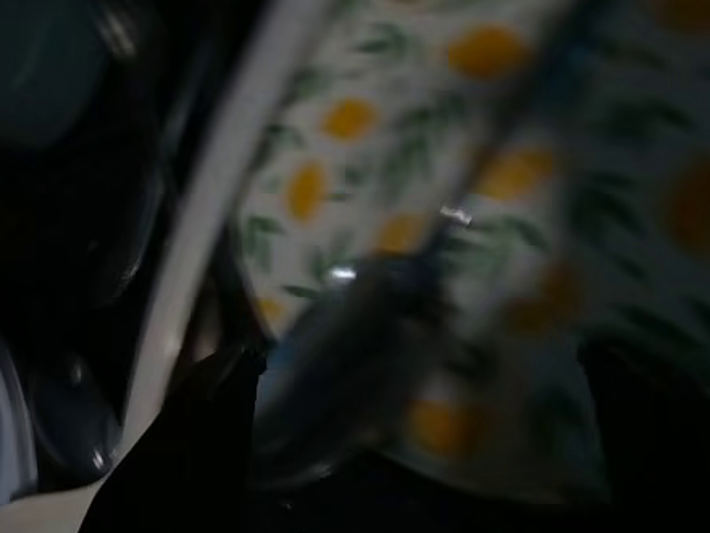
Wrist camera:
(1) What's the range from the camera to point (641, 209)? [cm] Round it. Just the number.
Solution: 14
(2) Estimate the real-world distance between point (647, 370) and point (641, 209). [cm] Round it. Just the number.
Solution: 6
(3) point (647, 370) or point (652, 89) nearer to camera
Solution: point (647, 370)
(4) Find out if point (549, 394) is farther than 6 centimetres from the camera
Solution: yep
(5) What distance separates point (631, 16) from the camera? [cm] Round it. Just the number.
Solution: 15
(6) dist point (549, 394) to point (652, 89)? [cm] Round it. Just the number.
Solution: 7
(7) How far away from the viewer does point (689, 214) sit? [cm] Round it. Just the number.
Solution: 14
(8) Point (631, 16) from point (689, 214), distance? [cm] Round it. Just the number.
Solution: 5
